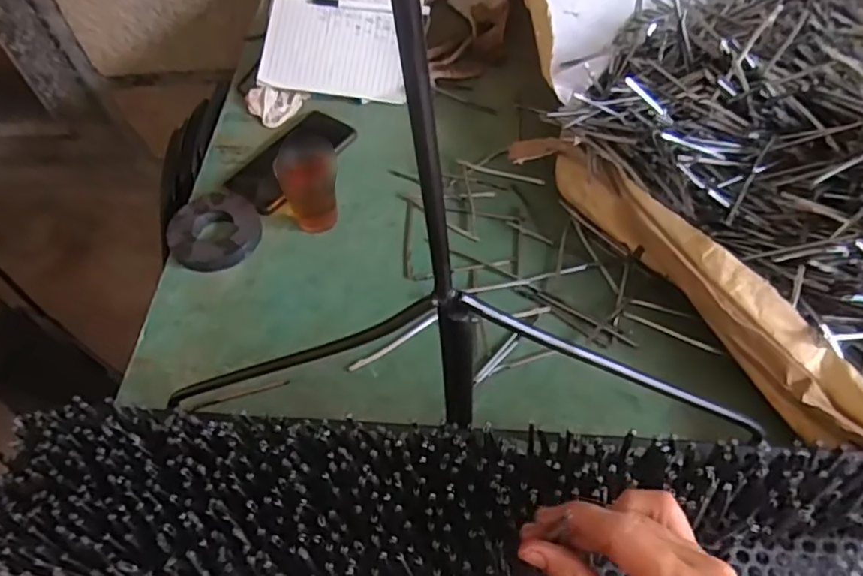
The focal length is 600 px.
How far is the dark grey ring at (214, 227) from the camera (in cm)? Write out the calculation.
Edges: (166, 230), (262, 230)
Physical span ≈ 10.3 cm
Apparent span = 262 − 166 = 96 px
Depth = focal length × physical span / apparent span = 600 × 10.3 / 96 = 64.4 cm
